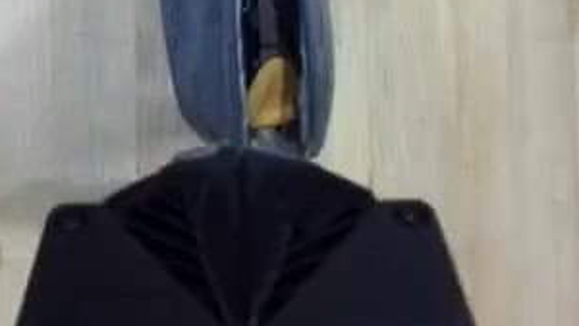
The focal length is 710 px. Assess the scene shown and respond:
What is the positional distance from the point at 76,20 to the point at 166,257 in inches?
10.34

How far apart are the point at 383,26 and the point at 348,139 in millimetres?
72

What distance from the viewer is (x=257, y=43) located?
0.371m

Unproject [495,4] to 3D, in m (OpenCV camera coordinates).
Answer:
(0.126, -0.098, 0.440)

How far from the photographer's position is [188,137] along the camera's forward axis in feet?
1.298

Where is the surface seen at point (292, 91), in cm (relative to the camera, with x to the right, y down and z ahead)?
(0.1, -3.8, 37.7)

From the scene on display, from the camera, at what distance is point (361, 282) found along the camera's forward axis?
0.469ft

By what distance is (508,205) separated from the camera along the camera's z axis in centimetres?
44.6

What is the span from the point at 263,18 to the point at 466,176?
0.161 metres

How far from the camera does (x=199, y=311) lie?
0.139 metres

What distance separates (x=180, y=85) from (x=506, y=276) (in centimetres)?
23.3

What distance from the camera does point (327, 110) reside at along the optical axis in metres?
0.344

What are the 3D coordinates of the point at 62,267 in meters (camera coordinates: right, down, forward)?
(-0.049, 0.022, 0.151)

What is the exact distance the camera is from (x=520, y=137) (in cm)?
44.7

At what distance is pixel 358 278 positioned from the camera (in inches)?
5.65

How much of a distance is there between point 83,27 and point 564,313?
13.25 inches

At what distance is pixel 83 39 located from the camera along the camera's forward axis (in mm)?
380

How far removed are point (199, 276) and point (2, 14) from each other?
0.280m
